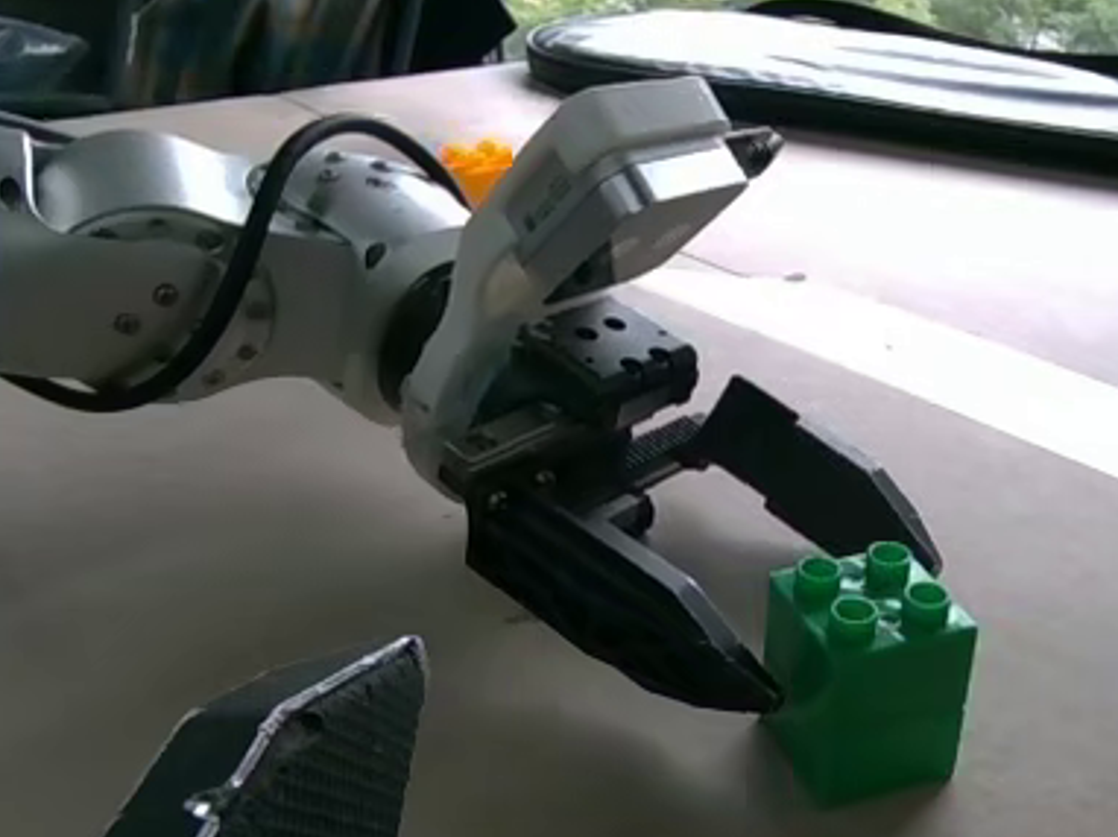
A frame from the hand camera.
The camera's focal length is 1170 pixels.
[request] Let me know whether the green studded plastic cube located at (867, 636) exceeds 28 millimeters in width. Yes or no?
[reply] Yes
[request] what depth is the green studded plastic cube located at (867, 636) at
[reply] The camera is separated from the green studded plastic cube located at (867, 636) by 218 millimeters.
